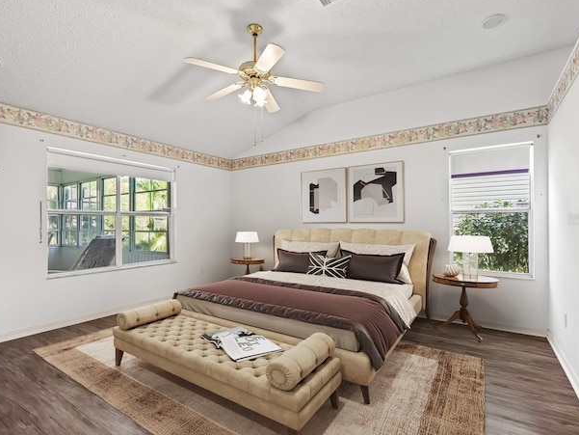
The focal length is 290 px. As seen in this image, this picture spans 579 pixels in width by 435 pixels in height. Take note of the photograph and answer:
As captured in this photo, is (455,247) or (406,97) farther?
(406,97)

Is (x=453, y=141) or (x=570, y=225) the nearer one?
(x=570, y=225)

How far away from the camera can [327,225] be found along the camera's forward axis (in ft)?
15.6

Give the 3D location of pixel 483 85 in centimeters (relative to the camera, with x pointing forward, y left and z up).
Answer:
(356, -238, 162)

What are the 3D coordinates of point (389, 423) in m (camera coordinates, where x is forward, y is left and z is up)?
(1.86, -0.64, -1.32)

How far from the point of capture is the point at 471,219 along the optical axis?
3.71 metres

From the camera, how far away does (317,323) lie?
89.0 inches

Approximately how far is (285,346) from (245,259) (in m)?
3.08

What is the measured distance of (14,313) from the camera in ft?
11.0

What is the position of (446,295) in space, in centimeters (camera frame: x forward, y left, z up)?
(375, -204, -101)

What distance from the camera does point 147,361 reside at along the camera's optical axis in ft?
7.73

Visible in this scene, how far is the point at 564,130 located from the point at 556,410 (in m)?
2.26

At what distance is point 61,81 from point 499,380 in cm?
503

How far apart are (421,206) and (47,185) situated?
15.6 feet

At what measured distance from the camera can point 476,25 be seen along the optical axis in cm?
273

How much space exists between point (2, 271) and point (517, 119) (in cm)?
602

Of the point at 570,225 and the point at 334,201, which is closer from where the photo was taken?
the point at 570,225

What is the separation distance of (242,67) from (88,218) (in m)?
3.19

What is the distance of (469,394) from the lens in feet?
7.04

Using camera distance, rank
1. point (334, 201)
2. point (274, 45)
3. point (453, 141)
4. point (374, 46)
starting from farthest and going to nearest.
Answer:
point (334, 201)
point (453, 141)
point (374, 46)
point (274, 45)

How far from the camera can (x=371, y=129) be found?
4.37 metres

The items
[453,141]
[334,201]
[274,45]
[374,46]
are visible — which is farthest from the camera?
[334,201]

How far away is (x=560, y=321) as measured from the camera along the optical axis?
2699 millimetres
